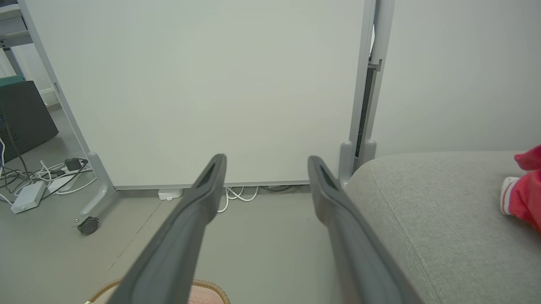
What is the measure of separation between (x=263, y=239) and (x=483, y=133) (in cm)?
81.9

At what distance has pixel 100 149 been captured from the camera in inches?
30.06

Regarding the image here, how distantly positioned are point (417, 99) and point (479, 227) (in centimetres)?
51.1

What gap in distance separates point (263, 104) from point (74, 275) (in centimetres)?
77.7

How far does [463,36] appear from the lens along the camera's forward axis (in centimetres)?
53.2

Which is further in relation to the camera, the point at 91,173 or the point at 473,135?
the point at 91,173

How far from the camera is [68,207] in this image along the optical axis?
0.862 meters

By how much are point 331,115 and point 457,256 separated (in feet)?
1.665

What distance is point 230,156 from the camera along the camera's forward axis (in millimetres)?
748

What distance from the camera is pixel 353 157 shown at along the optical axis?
2.427ft

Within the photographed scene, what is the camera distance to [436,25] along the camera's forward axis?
0.526m

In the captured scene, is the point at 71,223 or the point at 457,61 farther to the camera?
the point at 71,223

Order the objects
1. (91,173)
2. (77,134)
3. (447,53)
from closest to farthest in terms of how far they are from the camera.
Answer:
(447,53)
(77,134)
(91,173)

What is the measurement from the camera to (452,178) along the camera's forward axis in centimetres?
31.7

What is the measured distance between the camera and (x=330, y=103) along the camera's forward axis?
64.7 cm

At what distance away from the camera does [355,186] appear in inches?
16.39

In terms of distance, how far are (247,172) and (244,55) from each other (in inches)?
16.04

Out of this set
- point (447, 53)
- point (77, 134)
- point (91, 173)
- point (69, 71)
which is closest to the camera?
point (447, 53)

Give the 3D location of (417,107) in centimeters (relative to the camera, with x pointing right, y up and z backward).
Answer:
(46.7, 13.8, -63.9)

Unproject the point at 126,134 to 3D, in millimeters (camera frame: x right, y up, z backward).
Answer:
(-510, 57, -728)

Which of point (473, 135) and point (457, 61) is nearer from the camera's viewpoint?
point (457, 61)

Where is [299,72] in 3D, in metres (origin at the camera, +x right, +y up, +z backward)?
(0.088, 0.230, -0.608)

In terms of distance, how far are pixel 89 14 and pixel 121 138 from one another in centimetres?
39.1
